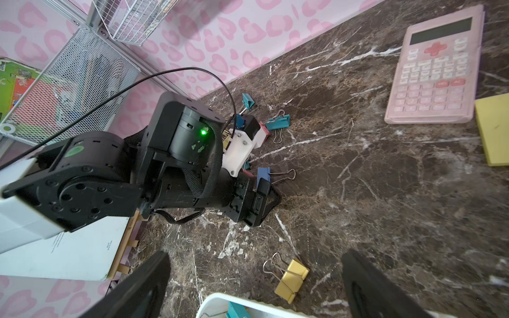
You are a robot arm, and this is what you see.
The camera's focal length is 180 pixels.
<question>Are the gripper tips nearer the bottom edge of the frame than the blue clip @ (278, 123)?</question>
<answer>yes</answer>
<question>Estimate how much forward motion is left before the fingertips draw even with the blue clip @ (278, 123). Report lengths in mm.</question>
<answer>315</answer>
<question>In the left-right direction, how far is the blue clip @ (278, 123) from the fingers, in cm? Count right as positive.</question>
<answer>+5.3</answer>
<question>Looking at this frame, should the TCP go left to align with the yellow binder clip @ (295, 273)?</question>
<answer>no</answer>
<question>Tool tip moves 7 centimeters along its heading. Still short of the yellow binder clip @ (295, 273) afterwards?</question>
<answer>yes</answer>
